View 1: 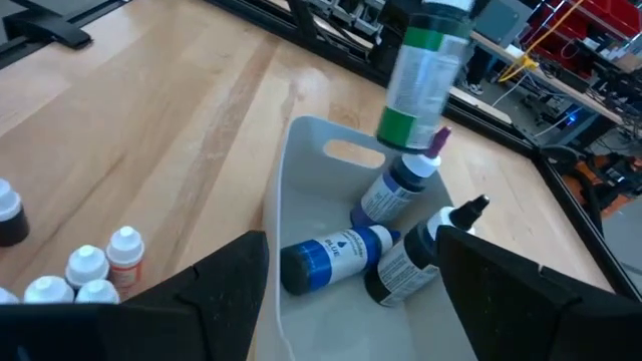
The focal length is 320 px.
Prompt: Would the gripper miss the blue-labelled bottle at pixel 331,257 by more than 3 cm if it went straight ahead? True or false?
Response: True.

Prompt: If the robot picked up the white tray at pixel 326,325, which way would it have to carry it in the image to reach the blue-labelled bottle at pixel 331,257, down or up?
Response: Up.

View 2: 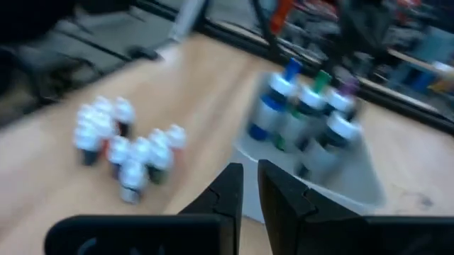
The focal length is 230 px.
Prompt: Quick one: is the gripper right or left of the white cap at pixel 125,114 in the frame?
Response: Right.

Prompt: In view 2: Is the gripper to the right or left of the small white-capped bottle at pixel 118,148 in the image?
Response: Right.

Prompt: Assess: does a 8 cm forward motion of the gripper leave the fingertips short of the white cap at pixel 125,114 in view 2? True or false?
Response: True.

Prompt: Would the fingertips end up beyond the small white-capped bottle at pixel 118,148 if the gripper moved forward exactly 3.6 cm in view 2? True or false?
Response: False.

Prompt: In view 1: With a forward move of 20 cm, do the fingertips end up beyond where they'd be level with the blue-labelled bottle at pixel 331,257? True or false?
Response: True.

